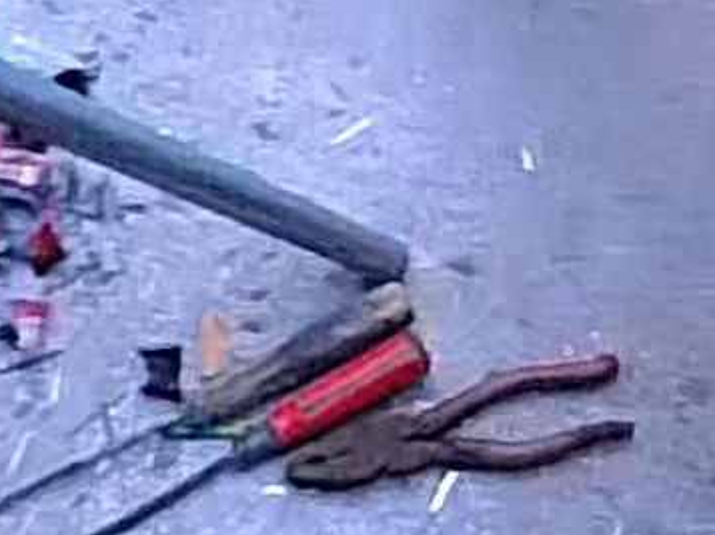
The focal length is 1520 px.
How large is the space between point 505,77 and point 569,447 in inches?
8.60

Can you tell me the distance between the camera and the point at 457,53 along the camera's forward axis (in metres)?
0.882

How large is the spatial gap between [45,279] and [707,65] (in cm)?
39.1

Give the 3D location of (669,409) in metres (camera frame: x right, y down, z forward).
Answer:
(0.166, 0.076, 0.809)

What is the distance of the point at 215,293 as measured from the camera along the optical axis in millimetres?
846

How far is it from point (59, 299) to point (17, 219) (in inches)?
1.99

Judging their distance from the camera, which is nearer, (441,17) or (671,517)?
(671,517)

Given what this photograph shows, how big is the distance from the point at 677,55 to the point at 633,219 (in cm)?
10.5

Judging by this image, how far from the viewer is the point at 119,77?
89.0 cm

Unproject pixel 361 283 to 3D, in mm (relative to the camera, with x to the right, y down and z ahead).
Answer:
(3, 9, 840)

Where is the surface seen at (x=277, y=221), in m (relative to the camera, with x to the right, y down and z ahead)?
(-0.040, -0.024, 0.785)

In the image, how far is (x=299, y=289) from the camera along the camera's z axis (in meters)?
0.841

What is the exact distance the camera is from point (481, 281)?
836mm

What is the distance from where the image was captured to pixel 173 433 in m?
0.818

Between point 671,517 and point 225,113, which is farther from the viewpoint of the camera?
point 225,113

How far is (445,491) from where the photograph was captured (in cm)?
80.3

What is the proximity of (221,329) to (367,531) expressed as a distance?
0.441ft

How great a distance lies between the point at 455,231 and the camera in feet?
2.778

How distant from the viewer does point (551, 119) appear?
34.05 inches

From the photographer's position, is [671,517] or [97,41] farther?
[97,41]

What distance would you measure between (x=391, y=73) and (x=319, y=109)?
0.047m
